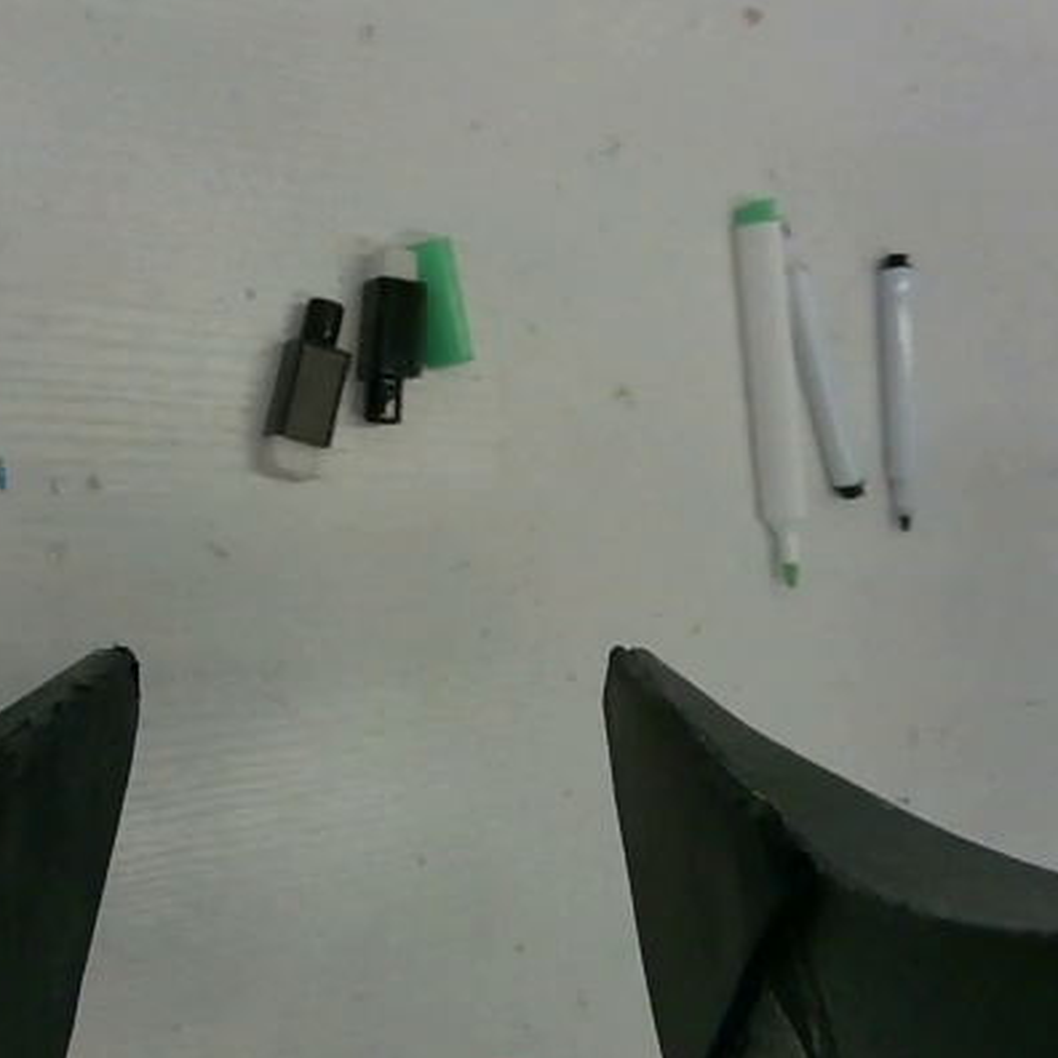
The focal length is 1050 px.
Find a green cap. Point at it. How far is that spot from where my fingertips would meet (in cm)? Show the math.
Where the fingertips would meet: pixel (386, 669), depth ≈ 14.8 cm
Green cap: pixel (447, 297), depth ≈ 24.8 cm
Ahead = object depth − fingertip depth = 24.8 − 14.8 = 10.0 cm
Right of the fingertips ≈ 0.9 cm
Down from the fingertips ≈ -7.2 cm
Straight-line distance = √(ahead² + right² + down²) = √(10.0² + 0.9² + (-7.2)²) = 12.4 cm
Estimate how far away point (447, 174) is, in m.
0.26
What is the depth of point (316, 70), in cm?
24.4
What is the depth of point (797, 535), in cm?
31.4
